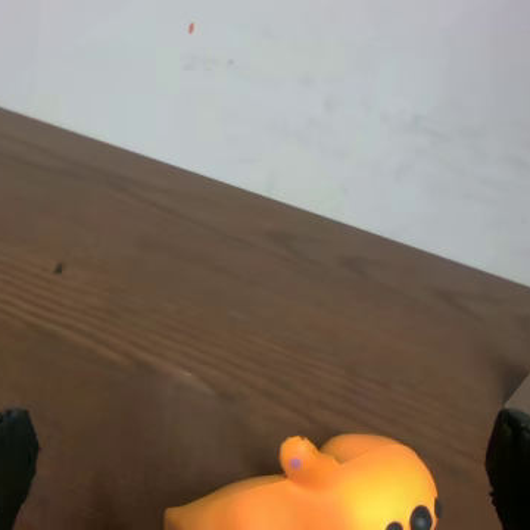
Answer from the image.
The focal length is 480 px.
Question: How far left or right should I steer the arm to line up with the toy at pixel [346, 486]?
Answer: right: 41 millimetres

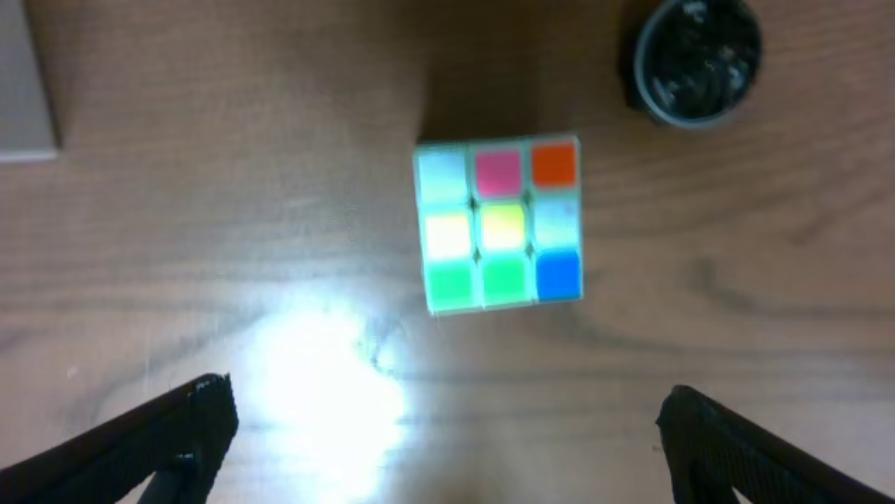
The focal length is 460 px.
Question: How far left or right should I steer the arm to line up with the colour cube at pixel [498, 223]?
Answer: right: 18 millimetres

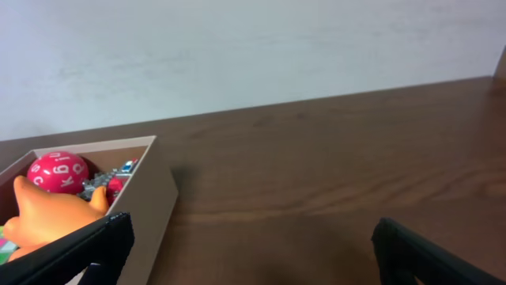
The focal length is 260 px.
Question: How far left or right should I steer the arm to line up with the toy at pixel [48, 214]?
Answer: left: 205 millimetres

